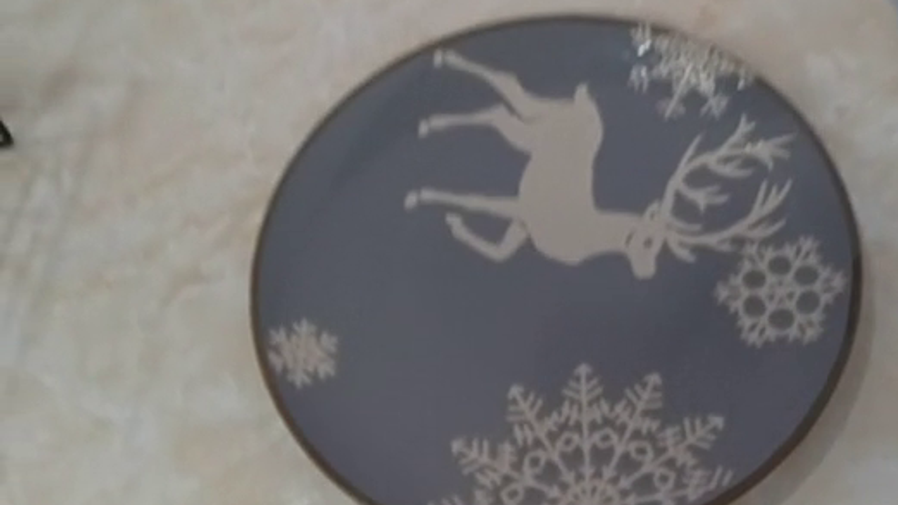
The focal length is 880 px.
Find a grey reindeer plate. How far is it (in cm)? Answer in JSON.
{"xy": [557, 281], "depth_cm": 30.9}
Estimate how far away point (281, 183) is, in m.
0.326
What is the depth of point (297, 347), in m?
0.293
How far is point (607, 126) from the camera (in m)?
0.339
